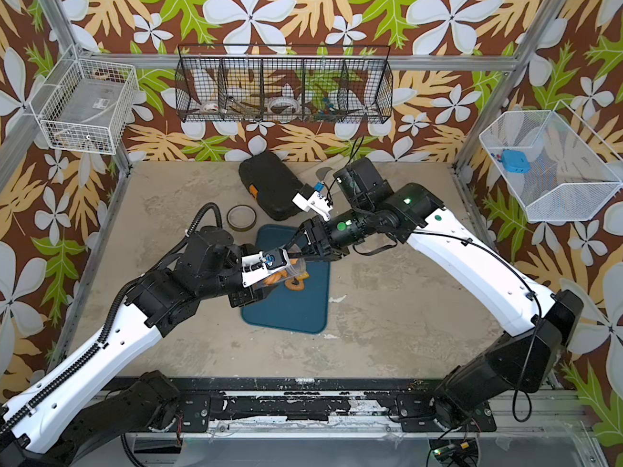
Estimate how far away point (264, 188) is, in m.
1.086
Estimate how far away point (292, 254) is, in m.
0.628
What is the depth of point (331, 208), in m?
0.656
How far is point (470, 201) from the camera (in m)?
1.201
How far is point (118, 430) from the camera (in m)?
0.562
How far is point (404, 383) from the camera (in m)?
0.816
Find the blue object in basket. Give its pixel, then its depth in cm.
(512, 160), 87.7 cm
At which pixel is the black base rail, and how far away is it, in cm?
(196, 405), 76.4 cm
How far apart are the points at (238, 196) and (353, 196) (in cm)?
60.7
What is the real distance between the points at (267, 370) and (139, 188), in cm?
72.5
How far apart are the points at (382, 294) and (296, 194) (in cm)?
44.2
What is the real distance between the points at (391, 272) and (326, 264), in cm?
18.6
